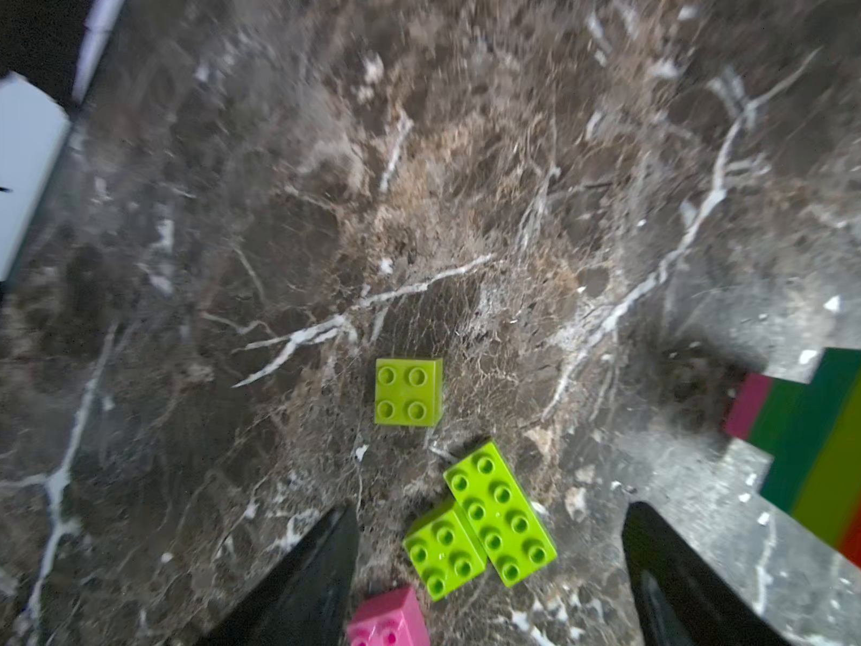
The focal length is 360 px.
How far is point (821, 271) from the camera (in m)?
0.19
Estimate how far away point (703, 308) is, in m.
0.19
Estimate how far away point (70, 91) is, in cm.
25.3
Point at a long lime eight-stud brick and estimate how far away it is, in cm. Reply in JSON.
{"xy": [498, 511], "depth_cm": 18.9}
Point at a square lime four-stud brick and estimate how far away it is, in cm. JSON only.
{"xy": [443, 550], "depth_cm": 18.2}
